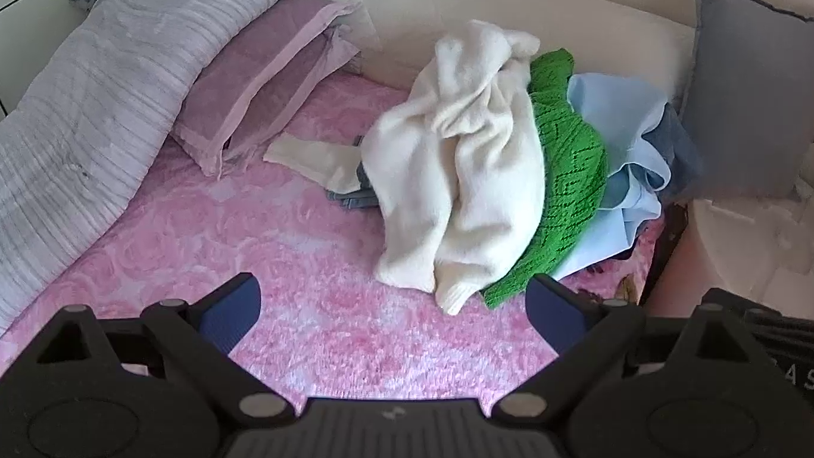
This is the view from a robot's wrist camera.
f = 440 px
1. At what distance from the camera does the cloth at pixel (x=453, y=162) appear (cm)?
59.7
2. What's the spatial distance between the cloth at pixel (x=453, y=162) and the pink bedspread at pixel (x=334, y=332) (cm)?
29.4
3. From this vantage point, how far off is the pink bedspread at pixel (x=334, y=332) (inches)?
24.0
